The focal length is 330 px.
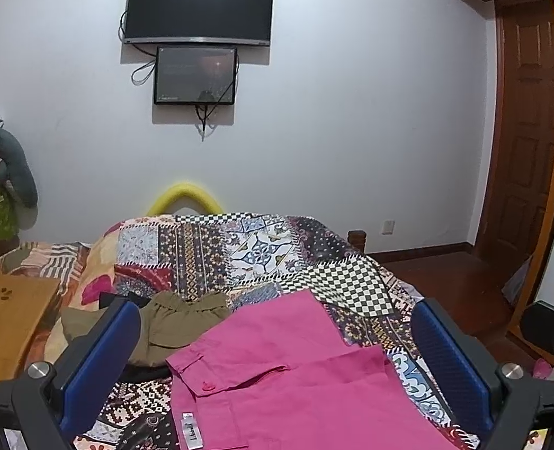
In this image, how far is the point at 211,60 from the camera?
138.5 centimetres

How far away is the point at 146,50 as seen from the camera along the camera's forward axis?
53.06 inches

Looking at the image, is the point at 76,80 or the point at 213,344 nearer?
the point at 213,344

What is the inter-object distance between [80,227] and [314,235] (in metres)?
1.324

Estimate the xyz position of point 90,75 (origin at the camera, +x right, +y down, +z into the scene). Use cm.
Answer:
(-93.6, -73.4, 130.9)

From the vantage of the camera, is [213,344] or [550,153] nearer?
[213,344]

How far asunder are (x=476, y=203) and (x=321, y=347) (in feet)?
7.686

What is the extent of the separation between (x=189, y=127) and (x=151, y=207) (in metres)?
0.463

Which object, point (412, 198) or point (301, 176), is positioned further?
point (412, 198)

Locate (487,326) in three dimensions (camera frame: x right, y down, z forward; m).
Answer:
(1.111, 0.551, 1.409)

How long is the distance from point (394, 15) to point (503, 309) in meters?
1.888

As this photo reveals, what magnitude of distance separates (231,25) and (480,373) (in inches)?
64.88

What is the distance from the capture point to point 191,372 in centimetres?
42.9

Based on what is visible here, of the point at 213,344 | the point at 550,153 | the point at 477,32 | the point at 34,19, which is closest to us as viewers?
the point at 213,344

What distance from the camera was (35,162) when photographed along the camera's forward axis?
1.356 meters

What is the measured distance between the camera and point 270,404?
356mm

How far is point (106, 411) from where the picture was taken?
1.283ft

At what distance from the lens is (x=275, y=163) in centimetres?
172.4

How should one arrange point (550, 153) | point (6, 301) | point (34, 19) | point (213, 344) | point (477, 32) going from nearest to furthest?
1. point (213, 344)
2. point (6, 301)
3. point (34, 19)
4. point (550, 153)
5. point (477, 32)

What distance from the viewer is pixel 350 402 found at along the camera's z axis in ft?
1.222

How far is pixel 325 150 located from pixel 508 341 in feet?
4.744

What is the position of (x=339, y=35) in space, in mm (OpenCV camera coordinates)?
(348, -1046, 1561)

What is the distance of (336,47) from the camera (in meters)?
1.581
